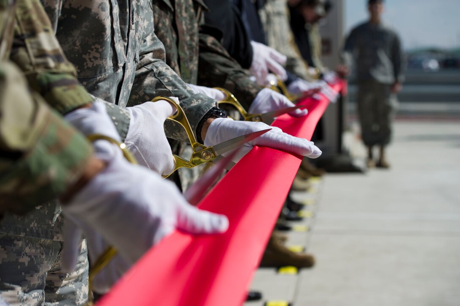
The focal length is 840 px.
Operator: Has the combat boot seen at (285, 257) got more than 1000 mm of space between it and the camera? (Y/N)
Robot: Y
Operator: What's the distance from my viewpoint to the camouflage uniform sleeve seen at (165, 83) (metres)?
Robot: Estimated at 1.640 m.
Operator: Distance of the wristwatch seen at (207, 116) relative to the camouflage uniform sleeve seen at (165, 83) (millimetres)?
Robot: That's roughly 130 mm.
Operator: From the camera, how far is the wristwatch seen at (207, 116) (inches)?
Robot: Depth: 61.7 in.
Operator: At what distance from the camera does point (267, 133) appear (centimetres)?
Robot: 147.9 cm or so.
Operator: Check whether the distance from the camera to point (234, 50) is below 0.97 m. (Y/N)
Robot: N
